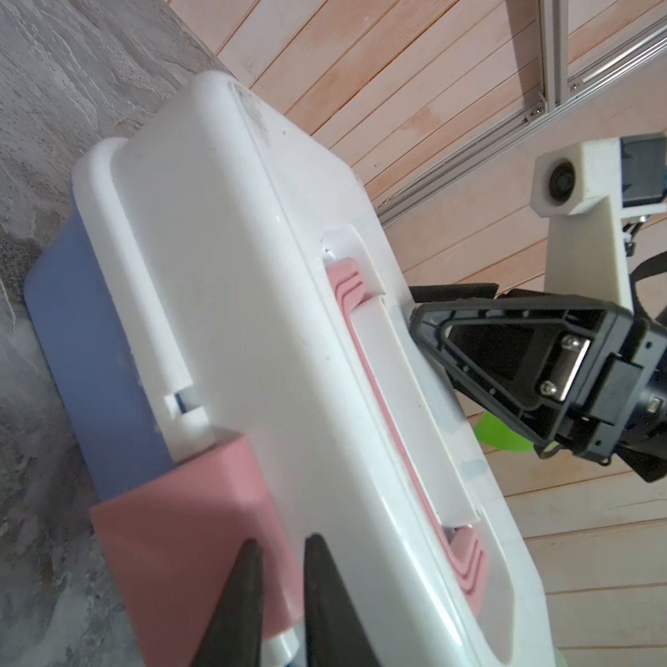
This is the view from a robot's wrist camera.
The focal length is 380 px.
Sideways distance, fingertips to the pink latch at (466, 552)? Tell me briefly.
2.7 inches right, approximately.
tcp to the pink latch at (466, 552) along the approach axis, how far
Tell me briefly.
Still 1.1 inches.
